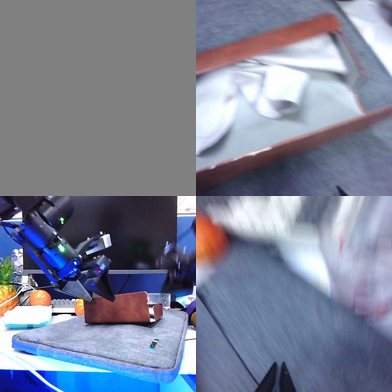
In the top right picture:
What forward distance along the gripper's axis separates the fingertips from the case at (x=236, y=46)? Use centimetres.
9.0 centimetres.

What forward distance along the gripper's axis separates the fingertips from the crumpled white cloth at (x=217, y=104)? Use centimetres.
7.5 centimetres.

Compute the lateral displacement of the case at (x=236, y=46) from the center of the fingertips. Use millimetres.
Left: 18 millimetres.

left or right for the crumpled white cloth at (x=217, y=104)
Left.

